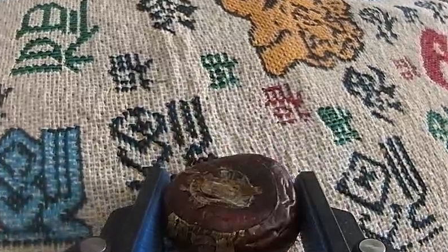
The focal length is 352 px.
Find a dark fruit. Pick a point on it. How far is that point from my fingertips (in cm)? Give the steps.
Where the fingertips would meet: at (229, 181), depth ≈ 13.1 cm
Dark fruit: at (232, 209), depth ≈ 9.7 cm
Forward = object depth - fingertip depth = 9.7 - 13.1 = -3.4 cm
Right of the fingertips ≈ 0.1 cm
Down from the fingertips ≈ -0.1 cm
Straight-line distance = √(forward² + right² + down²) = √((-3.4)² + 0.1² + (-0.1)²) = 3.4 cm
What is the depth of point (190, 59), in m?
0.170
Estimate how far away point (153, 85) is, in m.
0.157
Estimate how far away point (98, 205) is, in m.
0.117
